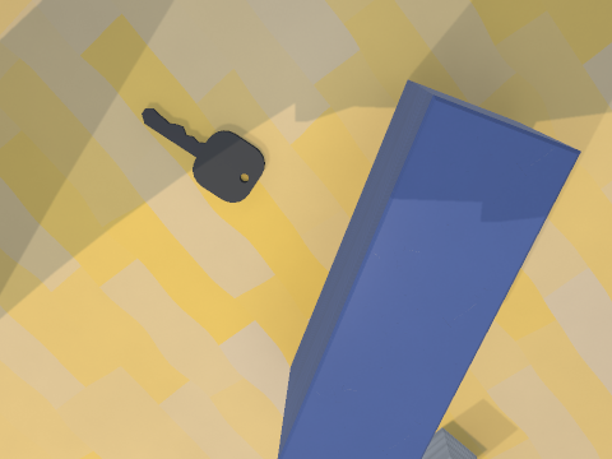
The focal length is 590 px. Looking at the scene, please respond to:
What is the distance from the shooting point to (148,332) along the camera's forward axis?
28.4cm

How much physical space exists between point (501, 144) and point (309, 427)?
11.8 centimetres

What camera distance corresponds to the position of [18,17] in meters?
0.243

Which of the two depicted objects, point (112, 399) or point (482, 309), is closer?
point (482, 309)

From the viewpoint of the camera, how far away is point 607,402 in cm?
28.4

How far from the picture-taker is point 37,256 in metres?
0.275

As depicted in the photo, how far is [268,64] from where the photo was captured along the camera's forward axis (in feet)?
0.799

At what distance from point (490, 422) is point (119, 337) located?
18.5 cm

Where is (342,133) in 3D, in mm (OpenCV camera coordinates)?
(15, -41, 251)

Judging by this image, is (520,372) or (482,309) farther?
(520,372)

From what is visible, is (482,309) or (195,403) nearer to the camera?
(482,309)

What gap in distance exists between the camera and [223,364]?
0.288 metres

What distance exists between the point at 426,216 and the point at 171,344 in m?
0.154

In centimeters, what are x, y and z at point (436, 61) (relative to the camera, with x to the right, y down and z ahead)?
(5.3, -6.8, 24.0)

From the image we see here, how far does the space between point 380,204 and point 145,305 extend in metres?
0.136

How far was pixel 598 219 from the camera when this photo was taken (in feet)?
0.842

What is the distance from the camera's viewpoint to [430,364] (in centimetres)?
20.3
